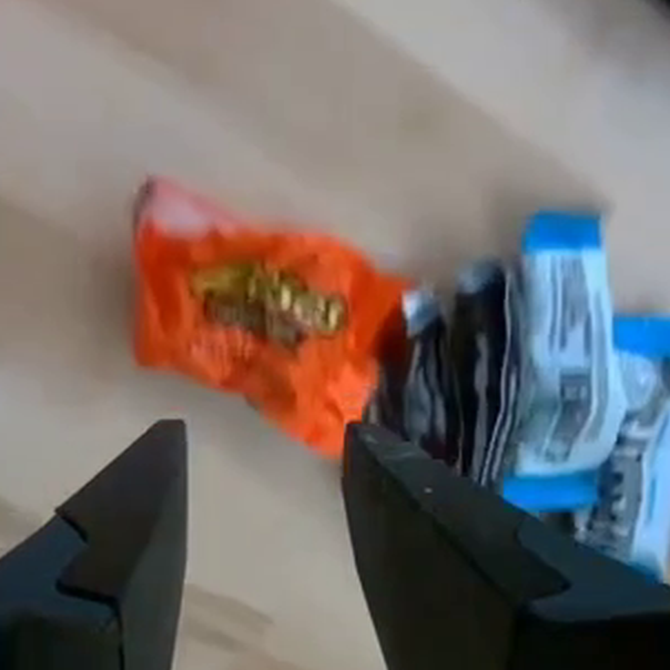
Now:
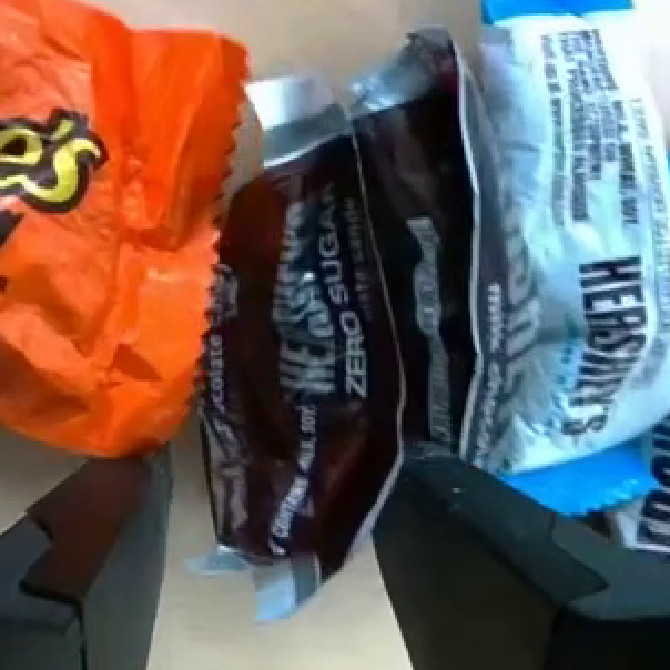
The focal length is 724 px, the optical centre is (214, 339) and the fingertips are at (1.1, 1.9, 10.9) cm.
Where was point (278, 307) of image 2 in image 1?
[405, 389]
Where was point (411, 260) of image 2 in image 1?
[474, 359]
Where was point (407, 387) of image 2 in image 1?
[464, 427]
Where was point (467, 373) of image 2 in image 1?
[495, 414]
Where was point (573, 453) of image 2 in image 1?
[550, 469]
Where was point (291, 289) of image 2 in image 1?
[413, 380]
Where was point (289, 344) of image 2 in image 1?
[409, 406]
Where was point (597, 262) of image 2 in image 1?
[569, 374]
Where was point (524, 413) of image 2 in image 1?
[525, 444]
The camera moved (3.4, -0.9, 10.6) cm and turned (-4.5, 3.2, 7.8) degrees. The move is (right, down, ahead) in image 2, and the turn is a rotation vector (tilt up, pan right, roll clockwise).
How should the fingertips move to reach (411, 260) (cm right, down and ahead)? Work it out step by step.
Same point in image 1: (474, 359)
Lens distortion: small, but there's too little parallax to triangulate reliably
Estimated depth ≈ 9.0 cm
Right of the camera = (x − centre x) × depth / focal length = (411 − 214) × 9.0 / 724 = 2.4 cm
Down from the camera = (y − centre y) × depth / focal length = (260 − 339) × 9.0 / 724 = -1.0 cm
Offset = (right, down, depth) − fingertips = (2.4, -1.0, 9.0) − (1.1, 1.9, 10.9) = (1.3, -2.9, -1.9) cm
Is that point where the fingertips would close? no
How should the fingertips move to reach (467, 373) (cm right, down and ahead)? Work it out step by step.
Same point in image 1: (495, 414)
Lens distortion: small
Corrected for the turn = (495, 414) rotated by (4.5, -3.2, -7.8) degrees = (452, 321)
Disparity in y = 321 − 373 = -52 px
Pixels from centre = 321 − 339 = -18 px
Depth = (focal length × move down − pixels from centre × move ahead) / disparity = (724 × (-0.9) − (-18) × 10.6) / (-52) = (-651.6 − (-190.8)) / (-52) = -460.8 / (-52) = 8.9 cm
Right of the camera = (x − centre x) × depth / focal length = (467 − 214) × 8.9 / 724 = 3.1 cm
Down from the camera = (y − centre y) × depth / focal length = (373 − 339) × 8.9 / 724 = 0.4 cm
Offset = (right, down, depth) − fingertips = (3.1, 0.4, 8.9) − (1.1, 1.9, 10.9) = (2.0, -1.5, -2.0) cm
Is that point where the fingertips would close? no
